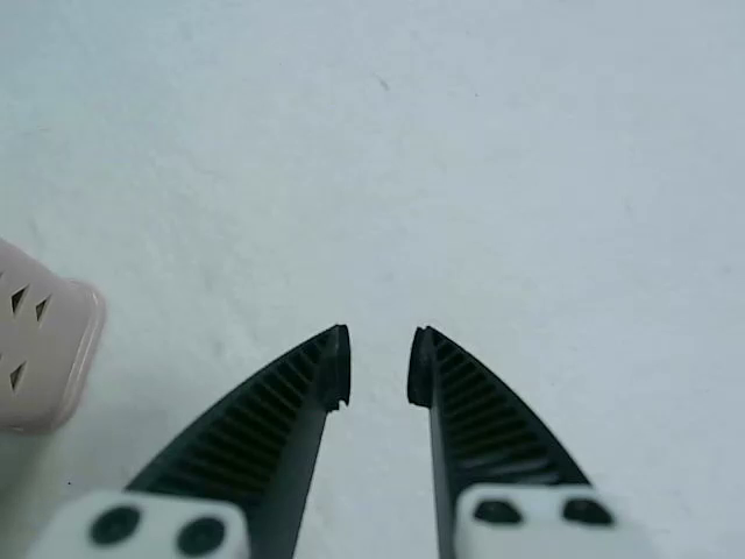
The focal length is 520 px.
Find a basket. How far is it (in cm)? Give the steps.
Location: (41, 338)
Edges: (52, 273), (52, 429)
Span in the image = 429 - 273 = 156 px
True span ~ 7.0 cm
Depth = focal length * true span / span in the image = 520 * 7.0 / 156 = 23.3 cm
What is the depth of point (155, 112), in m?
0.298
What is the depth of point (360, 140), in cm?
30.4
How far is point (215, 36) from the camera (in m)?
0.319
